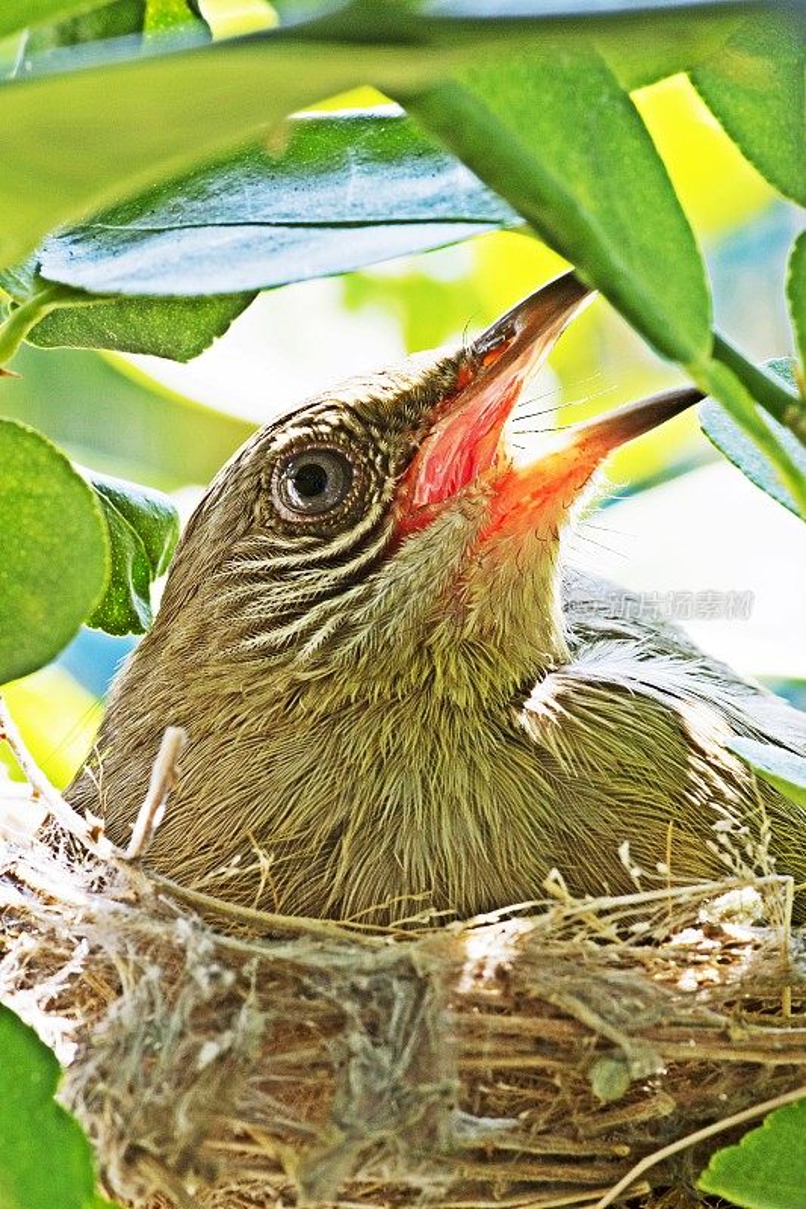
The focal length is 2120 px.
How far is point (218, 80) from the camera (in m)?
0.133
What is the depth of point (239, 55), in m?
0.131
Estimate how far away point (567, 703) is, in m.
0.261
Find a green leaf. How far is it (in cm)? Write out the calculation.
Position in the image: (282, 215)
Edge pixels: (0, 278), (468, 174)
Span in the image = √((468 - 0)² + (278 - 174)²) = 479 px
Actual span ≈ 4.0 cm
Distance from the camera = focal length · actual span / span in the image = 2120 · 4.0 / 479 = 17.7 cm
